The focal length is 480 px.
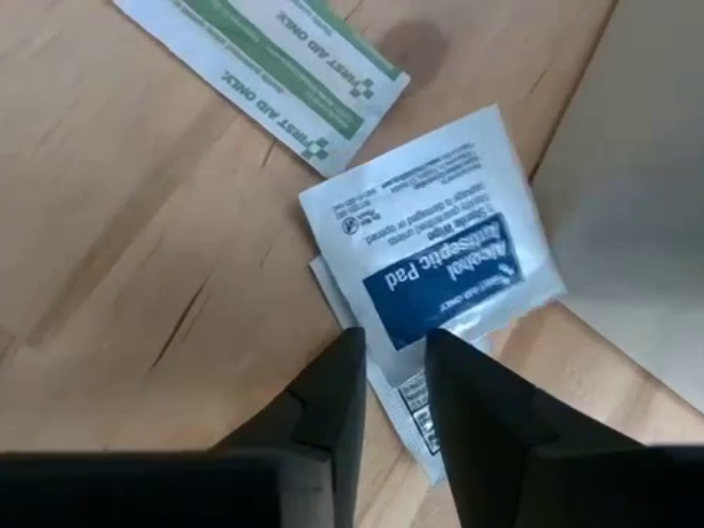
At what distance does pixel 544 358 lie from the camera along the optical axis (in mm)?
112

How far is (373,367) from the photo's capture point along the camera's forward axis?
3.75 inches

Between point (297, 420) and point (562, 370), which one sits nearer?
point (297, 420)

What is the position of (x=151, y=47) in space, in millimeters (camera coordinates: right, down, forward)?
(-36, -39, 85)

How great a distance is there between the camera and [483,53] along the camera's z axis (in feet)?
0.360

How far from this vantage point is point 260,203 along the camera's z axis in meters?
0.091

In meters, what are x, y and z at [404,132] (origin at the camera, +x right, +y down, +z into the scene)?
(0.011, -0.028, 0.102)

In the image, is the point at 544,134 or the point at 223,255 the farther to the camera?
the point at 544,134

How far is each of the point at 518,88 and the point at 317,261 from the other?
0.065 meters

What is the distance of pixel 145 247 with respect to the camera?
84 mm

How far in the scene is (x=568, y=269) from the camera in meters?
0.110

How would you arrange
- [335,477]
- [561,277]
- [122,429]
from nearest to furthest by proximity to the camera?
[335,477]
[122,429]
[561,277]

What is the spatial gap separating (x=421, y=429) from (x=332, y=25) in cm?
8.6

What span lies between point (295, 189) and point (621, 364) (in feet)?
0.309

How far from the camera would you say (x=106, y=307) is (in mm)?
81

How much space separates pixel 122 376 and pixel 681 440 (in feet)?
0.465

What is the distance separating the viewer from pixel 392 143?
100mm
